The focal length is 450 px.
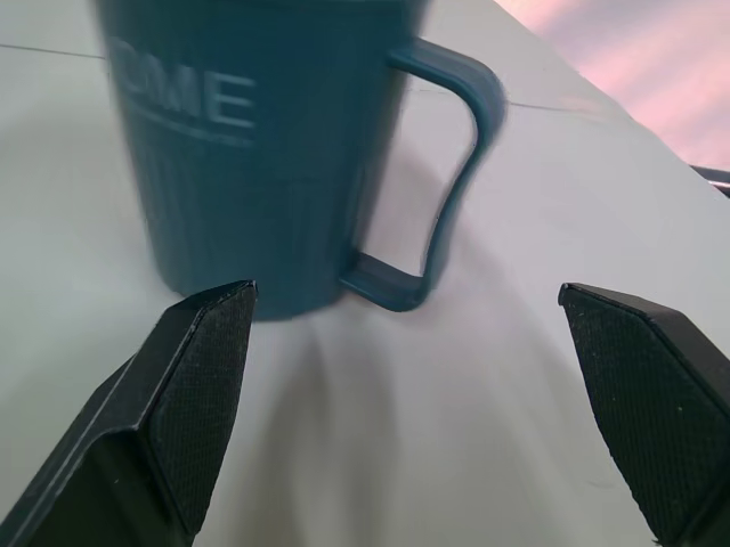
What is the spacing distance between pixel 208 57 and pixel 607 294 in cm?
8.9

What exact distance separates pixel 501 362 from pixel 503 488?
4.2cm

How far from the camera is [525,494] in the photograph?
11.7cm

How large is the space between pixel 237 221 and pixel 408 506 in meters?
0.084

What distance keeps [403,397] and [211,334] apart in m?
0.076

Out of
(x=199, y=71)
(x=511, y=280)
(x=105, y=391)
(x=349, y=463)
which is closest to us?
(x=105, y=391)

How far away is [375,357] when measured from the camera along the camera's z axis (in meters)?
0.144

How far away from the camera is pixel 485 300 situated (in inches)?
6.60

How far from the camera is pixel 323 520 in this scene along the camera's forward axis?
0.107 metres

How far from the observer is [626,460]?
0.250 feet

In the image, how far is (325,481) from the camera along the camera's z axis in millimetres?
114

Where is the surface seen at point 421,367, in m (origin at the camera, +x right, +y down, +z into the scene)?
(0.020, 0.030, 0.144)

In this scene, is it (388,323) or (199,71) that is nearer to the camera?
(199,71)

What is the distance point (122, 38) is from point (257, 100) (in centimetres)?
2.8

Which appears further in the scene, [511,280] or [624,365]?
[511,280]

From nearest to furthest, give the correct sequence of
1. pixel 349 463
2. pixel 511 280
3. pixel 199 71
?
pixel 199 71 → pixel 349 463 → pixel 511 280

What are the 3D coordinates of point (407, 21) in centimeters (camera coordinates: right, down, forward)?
(1.0, -5.4, 9.6)

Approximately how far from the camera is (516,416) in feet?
0.442

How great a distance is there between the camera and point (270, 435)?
0.393ft

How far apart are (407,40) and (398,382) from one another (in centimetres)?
9.4

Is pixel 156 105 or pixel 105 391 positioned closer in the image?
pixel 105 391

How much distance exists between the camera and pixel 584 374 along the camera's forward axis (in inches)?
3.62

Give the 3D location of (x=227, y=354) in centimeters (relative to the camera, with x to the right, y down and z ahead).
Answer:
(-2.4, 1.5, 8.3)
